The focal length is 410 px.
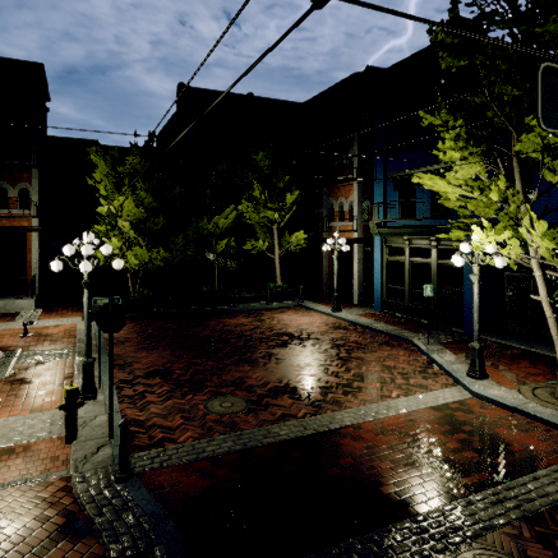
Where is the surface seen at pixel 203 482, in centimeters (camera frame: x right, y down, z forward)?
(-118, 306, 662)

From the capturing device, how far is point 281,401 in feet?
31.7

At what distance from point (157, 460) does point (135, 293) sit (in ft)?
41.5

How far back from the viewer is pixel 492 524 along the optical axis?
5912 mm

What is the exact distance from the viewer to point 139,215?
1755 cm

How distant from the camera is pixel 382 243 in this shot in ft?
63.3

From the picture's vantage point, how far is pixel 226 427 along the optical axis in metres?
8.40

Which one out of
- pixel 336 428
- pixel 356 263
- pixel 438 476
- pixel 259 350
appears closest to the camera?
pixel 438 476

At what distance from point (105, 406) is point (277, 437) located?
3750mm

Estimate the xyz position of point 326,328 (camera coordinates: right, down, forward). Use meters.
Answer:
(1.81, 1.87, 16.70)

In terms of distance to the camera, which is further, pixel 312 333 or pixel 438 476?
pixel 312 333

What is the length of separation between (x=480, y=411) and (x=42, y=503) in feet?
27.2

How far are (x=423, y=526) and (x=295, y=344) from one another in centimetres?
876

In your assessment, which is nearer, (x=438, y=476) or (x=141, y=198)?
(x=438, y=476)

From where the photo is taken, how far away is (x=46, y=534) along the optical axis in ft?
17.5

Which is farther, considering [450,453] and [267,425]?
[267,425]

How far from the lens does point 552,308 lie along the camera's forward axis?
9.69m

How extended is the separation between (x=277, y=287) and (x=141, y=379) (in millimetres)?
11751

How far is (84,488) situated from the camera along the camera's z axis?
616cm

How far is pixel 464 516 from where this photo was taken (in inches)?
238

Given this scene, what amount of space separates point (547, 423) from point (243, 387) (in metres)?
6.41

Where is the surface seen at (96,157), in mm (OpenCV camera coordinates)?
(-8027, -5343, 16992)

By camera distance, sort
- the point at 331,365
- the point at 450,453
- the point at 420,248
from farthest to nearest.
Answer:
the point at 420,248 → the point at 331,365 → the point at 450,453
